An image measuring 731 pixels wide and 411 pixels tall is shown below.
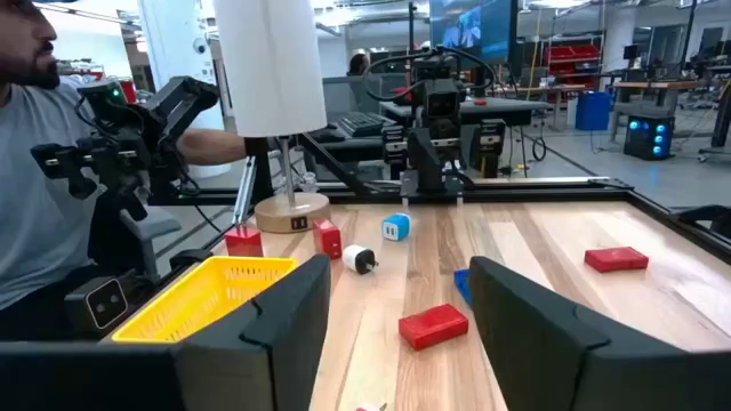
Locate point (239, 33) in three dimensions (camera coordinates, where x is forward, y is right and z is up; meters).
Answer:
(0.545, -0.186, 0.258)

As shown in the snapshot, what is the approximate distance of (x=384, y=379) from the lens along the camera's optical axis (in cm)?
32.5

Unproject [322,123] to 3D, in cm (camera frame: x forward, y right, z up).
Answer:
(63.5, -7.2, 14.4)

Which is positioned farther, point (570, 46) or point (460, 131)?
point (570, 46)

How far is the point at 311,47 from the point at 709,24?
511.9cm

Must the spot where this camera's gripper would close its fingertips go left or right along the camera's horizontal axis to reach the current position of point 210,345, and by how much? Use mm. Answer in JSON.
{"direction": "left", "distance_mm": 34}

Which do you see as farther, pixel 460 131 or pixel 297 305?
pixel 460 131

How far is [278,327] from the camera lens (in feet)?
0.211

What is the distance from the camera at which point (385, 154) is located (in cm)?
57.6

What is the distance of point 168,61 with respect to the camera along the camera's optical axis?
123.81 inches

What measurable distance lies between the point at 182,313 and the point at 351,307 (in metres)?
0.181

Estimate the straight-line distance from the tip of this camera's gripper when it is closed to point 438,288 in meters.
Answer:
0.368

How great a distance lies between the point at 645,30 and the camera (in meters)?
4.043

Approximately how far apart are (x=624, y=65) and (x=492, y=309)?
206.65 inches

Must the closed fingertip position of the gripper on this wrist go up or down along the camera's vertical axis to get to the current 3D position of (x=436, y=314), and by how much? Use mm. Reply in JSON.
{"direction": "down", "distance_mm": 91}

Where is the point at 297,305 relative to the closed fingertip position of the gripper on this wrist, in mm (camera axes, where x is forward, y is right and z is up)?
(-36, -24, -1)

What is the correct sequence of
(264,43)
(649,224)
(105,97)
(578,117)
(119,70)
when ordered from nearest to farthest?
(105,97), (264,43), (649,224), (119,70), (578,117)

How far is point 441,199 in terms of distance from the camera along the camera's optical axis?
0.754 metres

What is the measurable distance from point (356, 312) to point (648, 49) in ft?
17.063

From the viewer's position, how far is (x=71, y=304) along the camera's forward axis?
0.382m

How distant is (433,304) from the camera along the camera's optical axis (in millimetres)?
428

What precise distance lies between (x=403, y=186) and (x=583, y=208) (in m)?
0.335

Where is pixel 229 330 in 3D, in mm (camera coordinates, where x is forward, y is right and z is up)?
(62, -23, -21)

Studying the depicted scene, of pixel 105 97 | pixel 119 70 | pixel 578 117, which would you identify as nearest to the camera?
pixel 105 97

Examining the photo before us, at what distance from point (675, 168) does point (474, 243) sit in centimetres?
471.7

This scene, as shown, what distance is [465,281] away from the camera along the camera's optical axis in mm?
445

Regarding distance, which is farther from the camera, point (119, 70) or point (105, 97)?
point (119, 70)
